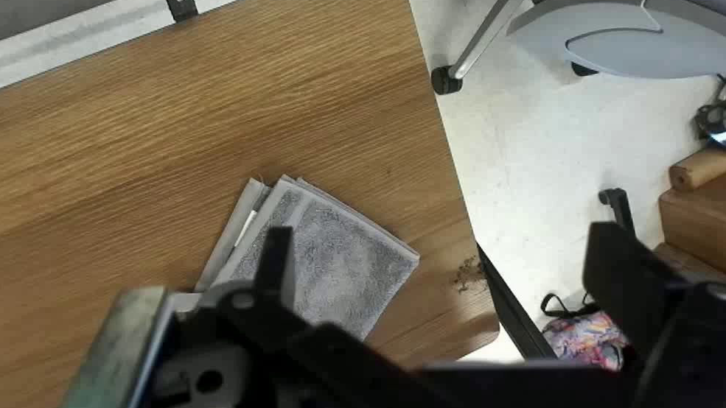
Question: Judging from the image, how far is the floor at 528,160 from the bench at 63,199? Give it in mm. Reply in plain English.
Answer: Straight-line distance, the floor at 528,160 to the bench at 63,199: 1167 mm.

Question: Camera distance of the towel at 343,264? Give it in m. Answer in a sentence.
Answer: From where the picture was taken, the towel at 343,264 is about 0.520 m away.

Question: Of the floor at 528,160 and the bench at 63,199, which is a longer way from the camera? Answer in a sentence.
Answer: Given the floor at 528,160 and the bench at 63,199, the farther one from the lens is the floor.

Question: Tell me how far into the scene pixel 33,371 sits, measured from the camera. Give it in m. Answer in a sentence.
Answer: In this image, the depth of pixel 33,371 is roughly 0.505 m.

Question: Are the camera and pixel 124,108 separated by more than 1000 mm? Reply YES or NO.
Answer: NO

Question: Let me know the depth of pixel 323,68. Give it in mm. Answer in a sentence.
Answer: The camera sees pixel 323,68 at a depth of 491 mm.

